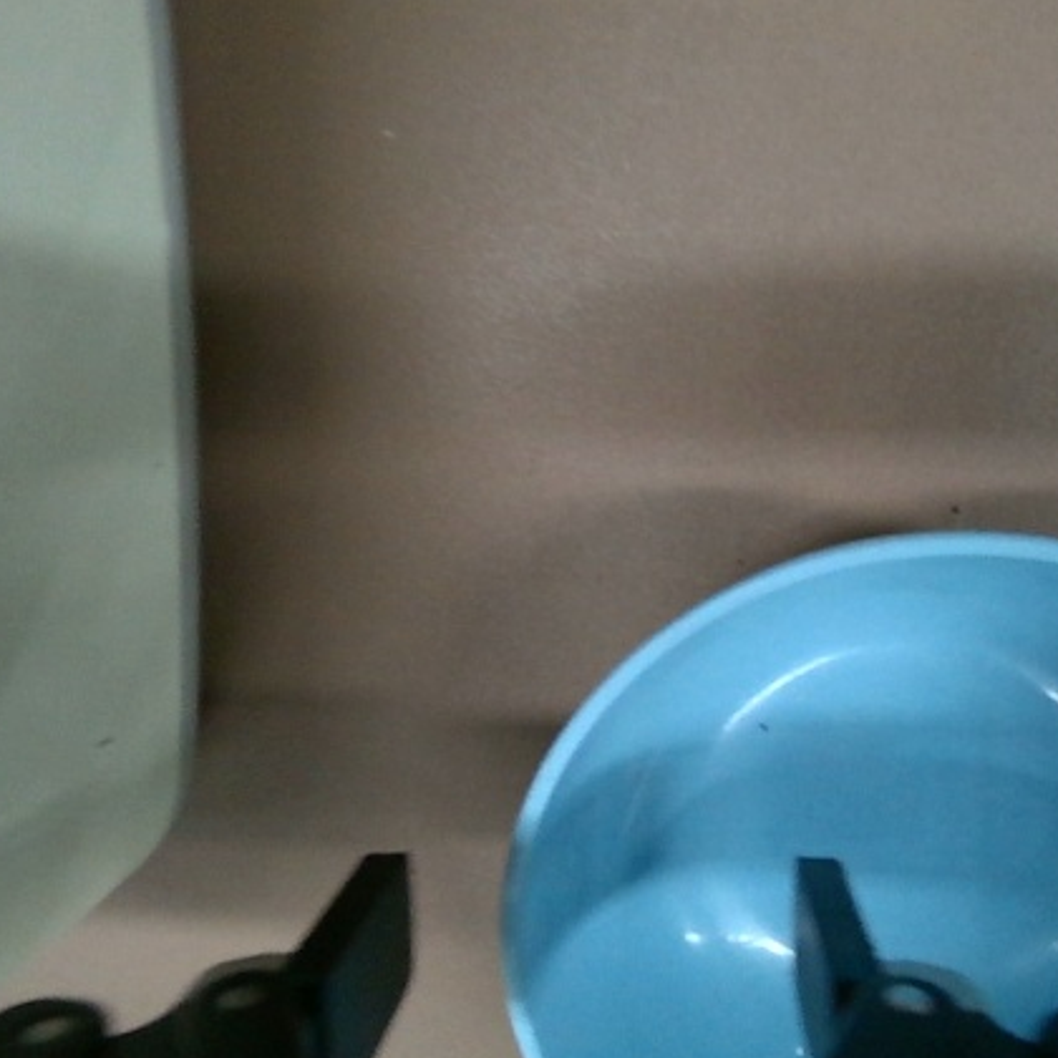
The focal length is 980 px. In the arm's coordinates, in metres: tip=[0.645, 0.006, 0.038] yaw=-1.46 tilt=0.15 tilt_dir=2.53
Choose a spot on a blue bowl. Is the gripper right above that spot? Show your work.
Blue bowl: pixel (953, 837)
Where the gripper would land: (609, 903)
Error right in the image ≈ 0.064 m
Error up in the image ≈ 0.005 m
Image right, in the arm's axes = (cos(yaw), sin(yaw)) = (cos(-1.46), sin(-1.46)) = (0.111, -0.994)
Image up, in the arm's axes = (-sin(yaw), cos(yaw)) = (0.994, 0.111)
Move = error right × image right + error up × image up = 0.064 × (0.111, -0.994) + 0.005 × (0.994, 0.111) = (0.012, -0.063) m
Target = tip + move = (0.645, 0.006) + (0.012, -0.063) = (0.657, -0.057) m
Distance to move = √(0.012² + (-0.063)²) = 0.064 m
Lined up (within 0.02 m)? 0.064 ≥ 0.02, so no
